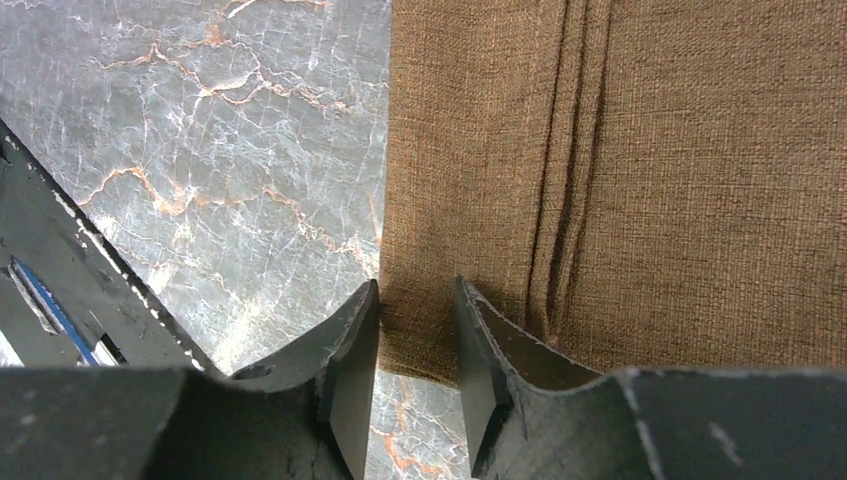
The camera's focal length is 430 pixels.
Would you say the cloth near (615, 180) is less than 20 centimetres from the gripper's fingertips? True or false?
True.
